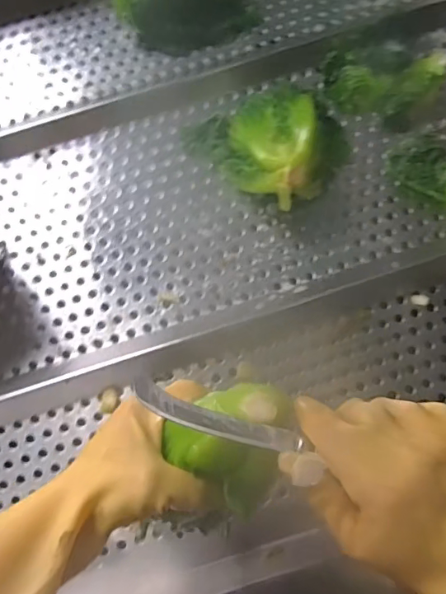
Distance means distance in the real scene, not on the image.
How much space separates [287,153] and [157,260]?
0.641 feet

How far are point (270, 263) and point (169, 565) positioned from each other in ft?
1.162

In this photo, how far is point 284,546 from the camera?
0.521m

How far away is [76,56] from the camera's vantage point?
70.1 cm

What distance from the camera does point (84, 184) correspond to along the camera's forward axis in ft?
2.148

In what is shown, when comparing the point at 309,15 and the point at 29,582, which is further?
the point at 309,15

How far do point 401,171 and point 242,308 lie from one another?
0.851 ft

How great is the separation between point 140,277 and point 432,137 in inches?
15.84

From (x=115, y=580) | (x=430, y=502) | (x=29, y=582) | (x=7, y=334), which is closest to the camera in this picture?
(x=430, y=502)

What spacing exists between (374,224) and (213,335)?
237 millimetres

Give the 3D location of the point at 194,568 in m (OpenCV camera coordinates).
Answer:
(-0.031, 0.290, 0.561)

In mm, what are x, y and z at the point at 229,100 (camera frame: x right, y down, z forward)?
(7, -255, 675)

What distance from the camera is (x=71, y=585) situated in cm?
53.1

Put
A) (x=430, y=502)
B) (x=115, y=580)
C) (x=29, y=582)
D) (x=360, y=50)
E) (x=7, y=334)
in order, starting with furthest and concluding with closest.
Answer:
(x=360, y=50) → (x=7, y=334) → (x=115, y=580) → (x=29, y=582) → (x=430, y=502)

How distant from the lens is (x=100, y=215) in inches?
25.47

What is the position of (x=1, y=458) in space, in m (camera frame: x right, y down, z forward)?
(-0.248, 0.179, 0.572)

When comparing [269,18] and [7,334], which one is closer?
[7,334]

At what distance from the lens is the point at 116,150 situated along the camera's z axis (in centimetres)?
67.0

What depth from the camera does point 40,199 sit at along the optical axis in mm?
642

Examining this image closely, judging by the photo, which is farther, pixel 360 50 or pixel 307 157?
pixel 360 50

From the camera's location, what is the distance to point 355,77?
0.670 m

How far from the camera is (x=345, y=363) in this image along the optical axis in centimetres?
59.8

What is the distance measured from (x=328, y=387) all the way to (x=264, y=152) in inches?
10.85
